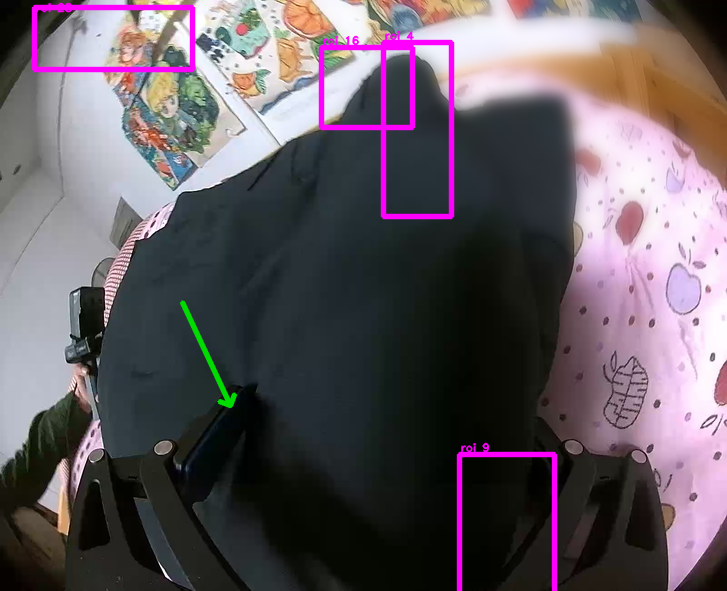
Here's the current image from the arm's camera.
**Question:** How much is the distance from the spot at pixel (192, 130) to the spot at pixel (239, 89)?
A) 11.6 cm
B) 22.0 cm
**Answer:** B)

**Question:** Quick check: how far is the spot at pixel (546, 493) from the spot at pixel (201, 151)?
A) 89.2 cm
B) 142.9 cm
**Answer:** A)

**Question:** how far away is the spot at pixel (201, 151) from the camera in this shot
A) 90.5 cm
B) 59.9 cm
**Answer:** B)

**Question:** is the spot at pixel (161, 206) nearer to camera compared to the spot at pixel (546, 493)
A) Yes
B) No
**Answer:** B)

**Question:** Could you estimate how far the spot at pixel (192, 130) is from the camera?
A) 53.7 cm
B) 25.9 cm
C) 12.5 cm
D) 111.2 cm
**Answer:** A)

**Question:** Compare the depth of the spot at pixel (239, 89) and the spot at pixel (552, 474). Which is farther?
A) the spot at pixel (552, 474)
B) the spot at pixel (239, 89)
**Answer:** B)

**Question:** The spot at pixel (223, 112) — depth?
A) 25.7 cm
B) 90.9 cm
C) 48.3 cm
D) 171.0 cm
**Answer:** C)

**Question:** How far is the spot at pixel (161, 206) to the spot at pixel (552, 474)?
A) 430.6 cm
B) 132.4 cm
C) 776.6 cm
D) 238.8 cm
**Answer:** B)

